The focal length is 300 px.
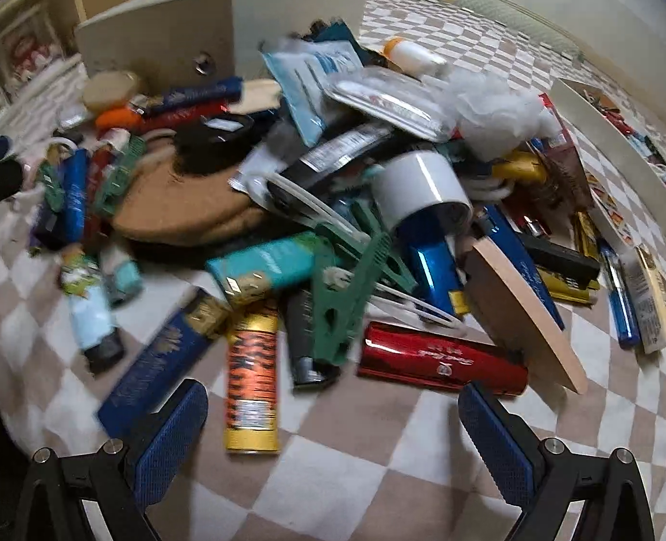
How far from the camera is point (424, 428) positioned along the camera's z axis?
0.349 feet

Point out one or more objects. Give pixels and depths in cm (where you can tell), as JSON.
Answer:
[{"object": "box", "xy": [216, 27]}, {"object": "red tube", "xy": [443, 359], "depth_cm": 11.5}, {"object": "orange striped tube", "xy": [253, 380], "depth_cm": 10.4}]

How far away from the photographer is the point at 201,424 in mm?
96

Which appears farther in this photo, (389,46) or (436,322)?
(389,46)

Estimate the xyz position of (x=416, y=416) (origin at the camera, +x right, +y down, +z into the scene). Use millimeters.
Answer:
(35, 60, 109)

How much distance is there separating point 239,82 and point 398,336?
0.204m

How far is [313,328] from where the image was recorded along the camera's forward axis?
0.349ft

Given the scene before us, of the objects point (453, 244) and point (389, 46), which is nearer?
point (453, 244)

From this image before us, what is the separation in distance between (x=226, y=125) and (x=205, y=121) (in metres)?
0.018

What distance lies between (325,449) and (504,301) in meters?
0.102

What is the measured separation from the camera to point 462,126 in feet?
0.423

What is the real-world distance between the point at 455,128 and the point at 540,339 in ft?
0.364

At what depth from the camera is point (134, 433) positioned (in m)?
0.063

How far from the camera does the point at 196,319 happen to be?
116 millimetres

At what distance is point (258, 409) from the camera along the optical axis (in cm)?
9.8

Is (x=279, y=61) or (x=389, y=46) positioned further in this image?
(x=389, y=46)

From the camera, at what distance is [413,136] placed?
0.143 m

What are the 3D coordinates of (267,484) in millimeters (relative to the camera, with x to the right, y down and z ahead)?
(-26, 81, 90)
